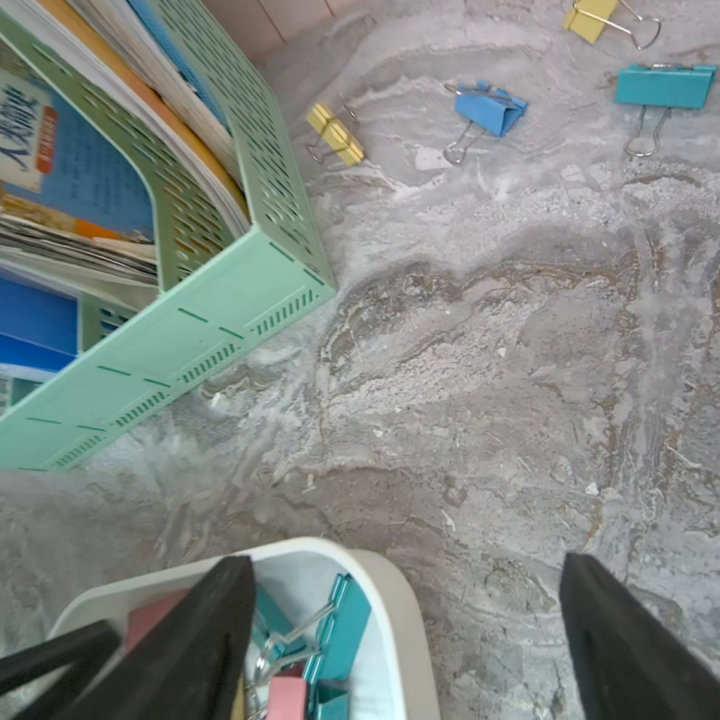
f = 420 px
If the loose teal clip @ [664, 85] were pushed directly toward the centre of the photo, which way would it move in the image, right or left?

left

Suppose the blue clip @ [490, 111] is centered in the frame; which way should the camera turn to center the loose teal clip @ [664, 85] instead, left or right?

right

